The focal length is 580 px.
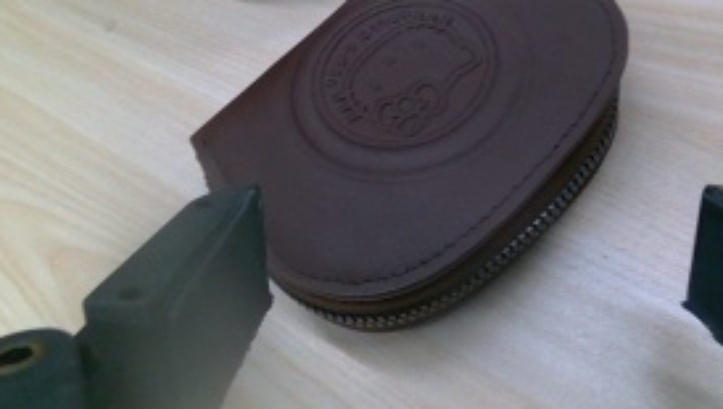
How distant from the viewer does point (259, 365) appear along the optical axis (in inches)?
6.08

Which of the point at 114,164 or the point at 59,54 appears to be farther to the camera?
the point at 59,54

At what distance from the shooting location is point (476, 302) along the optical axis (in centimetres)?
14.2

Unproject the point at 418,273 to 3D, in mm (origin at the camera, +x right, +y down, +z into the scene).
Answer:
(12, 14, 120)

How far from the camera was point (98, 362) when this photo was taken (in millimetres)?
69

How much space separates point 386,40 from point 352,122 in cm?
2.7

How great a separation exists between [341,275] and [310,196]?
23mm

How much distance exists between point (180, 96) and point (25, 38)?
0.10 m

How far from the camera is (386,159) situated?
0.445 feet

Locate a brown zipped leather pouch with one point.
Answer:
(436, 112)

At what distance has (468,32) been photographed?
0.15 m

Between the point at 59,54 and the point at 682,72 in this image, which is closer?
the point at 682,72

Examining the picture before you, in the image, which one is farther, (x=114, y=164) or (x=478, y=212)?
(x=114, y=164)

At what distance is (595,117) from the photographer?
0.12 m

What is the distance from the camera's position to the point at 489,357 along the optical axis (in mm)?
135

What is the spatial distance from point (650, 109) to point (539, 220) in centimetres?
5.1

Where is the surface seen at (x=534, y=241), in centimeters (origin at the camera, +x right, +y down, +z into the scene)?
(4.4, 0.9, 14.3)

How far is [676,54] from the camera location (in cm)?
15.1
